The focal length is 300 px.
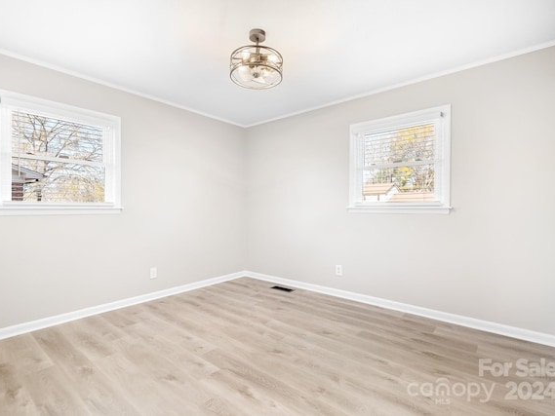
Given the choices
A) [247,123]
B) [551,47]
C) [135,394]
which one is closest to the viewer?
[135,394]

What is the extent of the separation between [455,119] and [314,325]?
2595 mm

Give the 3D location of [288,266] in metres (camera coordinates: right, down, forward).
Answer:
(0.16, 0.91, 4.61)

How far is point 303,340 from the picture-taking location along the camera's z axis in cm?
271

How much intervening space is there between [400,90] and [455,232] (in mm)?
1732

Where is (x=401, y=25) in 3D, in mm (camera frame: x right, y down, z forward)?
(989, -1460, 2416)

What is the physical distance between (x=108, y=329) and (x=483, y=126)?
4.21 meters

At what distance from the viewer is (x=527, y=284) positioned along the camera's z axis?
9.22 feet

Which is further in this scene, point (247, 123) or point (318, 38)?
point (247, 123)

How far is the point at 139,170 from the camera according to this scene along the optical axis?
3716 mm

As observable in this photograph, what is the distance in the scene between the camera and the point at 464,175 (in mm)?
3109

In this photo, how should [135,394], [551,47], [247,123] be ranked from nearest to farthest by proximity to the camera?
[135,394] → [551,47] → [247,123]

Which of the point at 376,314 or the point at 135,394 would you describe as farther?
the point at 376,314

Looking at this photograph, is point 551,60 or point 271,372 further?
point 551,60

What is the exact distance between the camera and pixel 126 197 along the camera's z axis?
141 inches

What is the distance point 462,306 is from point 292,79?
9.91 ft

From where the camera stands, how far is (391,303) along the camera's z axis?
3.59 metres

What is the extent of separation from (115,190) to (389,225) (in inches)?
130

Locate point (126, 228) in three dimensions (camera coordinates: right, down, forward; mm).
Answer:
(-1862, 252, 3591)

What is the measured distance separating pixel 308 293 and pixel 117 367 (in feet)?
8.38

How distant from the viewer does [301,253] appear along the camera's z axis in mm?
4449

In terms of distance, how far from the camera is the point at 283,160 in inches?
185

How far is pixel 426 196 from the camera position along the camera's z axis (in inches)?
134
